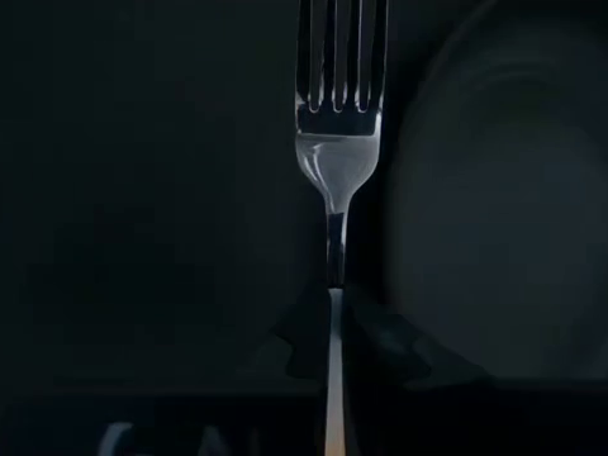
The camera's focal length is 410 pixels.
Quick one: depth of the fork at <338, 141>?
a: 4.5 inches
b: 8.3 inches

a

Quick one: depth of pixel <224, 110>?
a: 2.6 inches
b: 10.4 inches
c: 4.2 inches
d: 6.6 inches

d

Quick one: depth of pixel <208, 336>?
a: 6.8 inches
b: 1.6 inches
c: 3.2 inches

a

Quick one: depth of pixel <503, 229>?
a: 69.0 inches
b: 35.3 inches
c: 18.1 inches
d: 9.3 inches

d

Quick one: depth of pixel <234, 233>?
a: 6.8 inches
b: 4.7 inches

a

Quick one: depth of pixel <519, 326>?
a: 9.7 inches
b: 14.7 inches
c: 22.3 inches

a

i need the depth for pixel <271, 142>
a: 6.9 inches
b: 3.7 inches

a

What's the depth to pixel <193, 22>?
a: 3.3 inches
b: 6.3 inches
c: 22.3 inches
d: 11.8 inches

b

